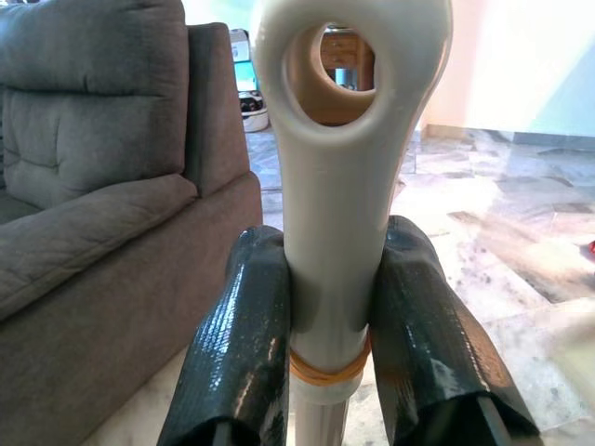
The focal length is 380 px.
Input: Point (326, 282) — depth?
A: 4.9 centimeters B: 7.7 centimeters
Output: B: 7.7 centimeters
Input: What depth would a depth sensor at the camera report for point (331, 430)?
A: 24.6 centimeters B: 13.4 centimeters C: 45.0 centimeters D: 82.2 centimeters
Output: B: 13.4 centimeters
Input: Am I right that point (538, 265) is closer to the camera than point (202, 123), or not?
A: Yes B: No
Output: B: No
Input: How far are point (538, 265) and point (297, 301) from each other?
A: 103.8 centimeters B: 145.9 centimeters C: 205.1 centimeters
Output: B: 145.9 centimeters
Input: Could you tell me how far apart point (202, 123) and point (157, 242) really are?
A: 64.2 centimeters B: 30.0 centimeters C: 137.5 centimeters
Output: B: 30.0 centimeters
